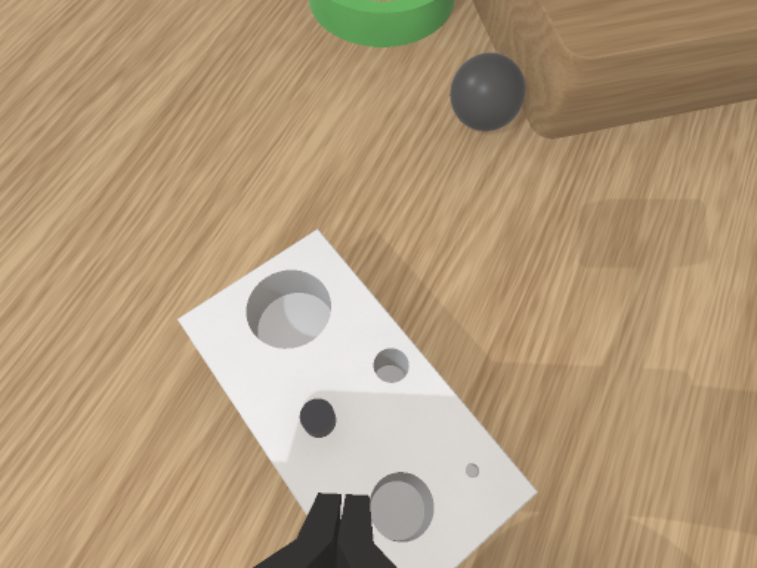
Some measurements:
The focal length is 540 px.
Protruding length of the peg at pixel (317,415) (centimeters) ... 0.9
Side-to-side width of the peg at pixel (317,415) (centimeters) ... 1.1
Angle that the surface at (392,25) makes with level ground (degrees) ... 90
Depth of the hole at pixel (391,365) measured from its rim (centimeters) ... 2.2
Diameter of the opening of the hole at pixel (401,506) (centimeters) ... 2.1
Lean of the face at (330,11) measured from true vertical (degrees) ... 0
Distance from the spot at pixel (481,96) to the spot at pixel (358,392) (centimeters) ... 16.7
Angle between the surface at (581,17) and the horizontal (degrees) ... 0
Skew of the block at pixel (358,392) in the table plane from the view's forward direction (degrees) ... 39
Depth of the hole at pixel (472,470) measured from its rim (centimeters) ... 0.4
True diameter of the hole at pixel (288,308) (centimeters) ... 3.2
